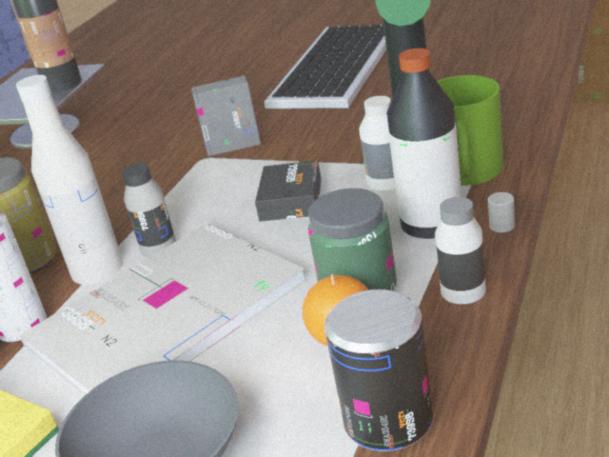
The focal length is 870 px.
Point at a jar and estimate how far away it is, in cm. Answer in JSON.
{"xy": [352, 238], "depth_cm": 80.5}
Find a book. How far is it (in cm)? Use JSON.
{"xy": [163, 307], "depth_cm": 88.0}
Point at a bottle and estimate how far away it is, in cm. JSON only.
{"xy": [68, 189], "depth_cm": 90.7}
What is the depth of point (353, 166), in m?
1.100
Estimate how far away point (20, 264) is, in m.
0.869
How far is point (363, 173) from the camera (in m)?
1.079
